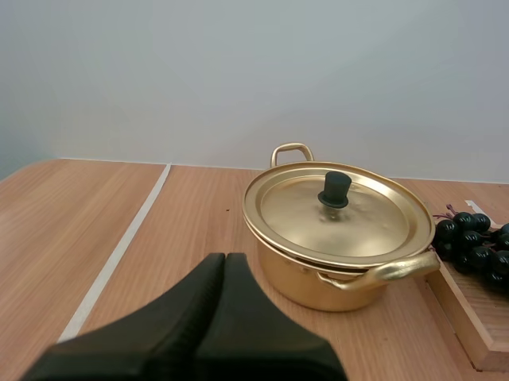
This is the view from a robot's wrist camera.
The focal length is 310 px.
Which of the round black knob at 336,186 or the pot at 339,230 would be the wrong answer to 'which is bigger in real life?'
the round black knob
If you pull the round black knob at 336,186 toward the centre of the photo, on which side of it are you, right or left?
left
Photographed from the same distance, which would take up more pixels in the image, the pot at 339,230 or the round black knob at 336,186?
the pot
